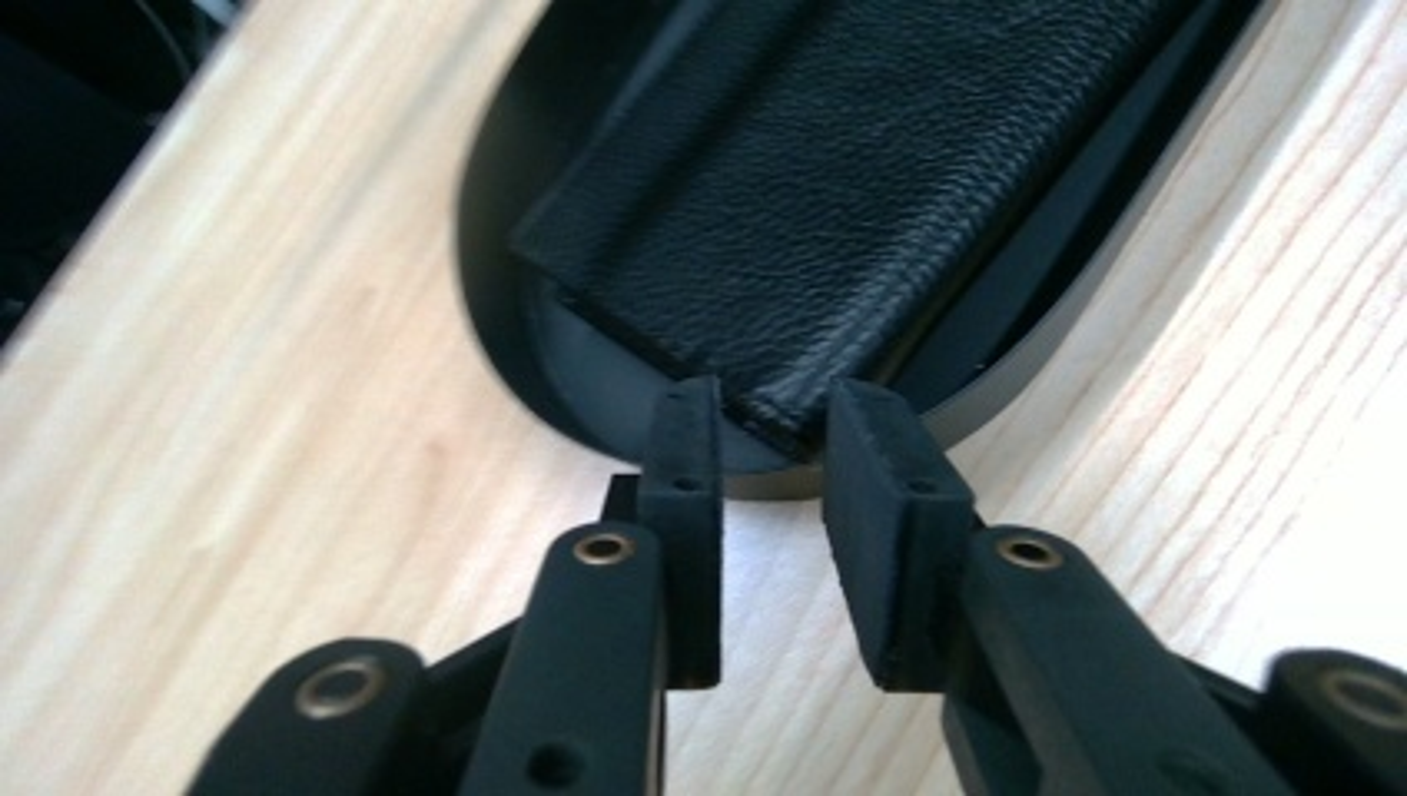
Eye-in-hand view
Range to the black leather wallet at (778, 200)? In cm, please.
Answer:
about 15.4 cm
